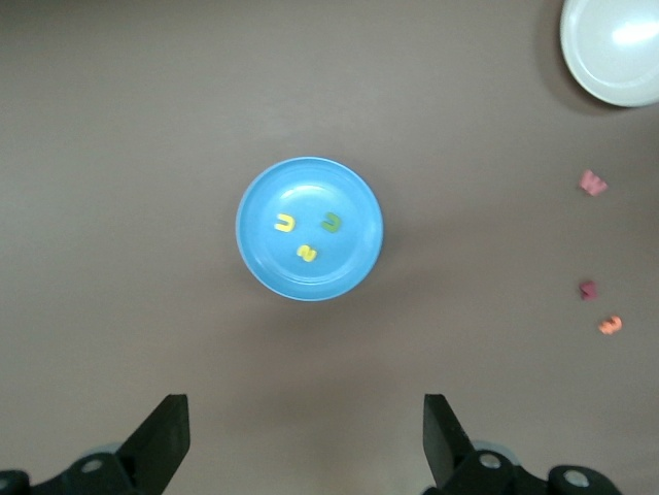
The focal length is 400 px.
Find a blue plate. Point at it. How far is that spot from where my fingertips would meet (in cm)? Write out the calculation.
Where the fingertips would meet: pixel (307, 403), depth ≈ 16.4 cm
Blue plate: pixel (310, 227), depth ≈ 56.0 cm
Forward = object depth − fingertip depth = 56.0 − 16.4 = 39.6 cm
Right of the fingertips ≈ -2.1 cm
Down from the fingertips ≈ -9.7 cm
Total distance = √(forward² + right² + down²) = √(39.6² + (-2.1)² + (-9.7)²) = 40.8 cm
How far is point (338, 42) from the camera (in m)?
0.518
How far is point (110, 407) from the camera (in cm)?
61.7
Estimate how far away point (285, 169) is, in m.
0.536
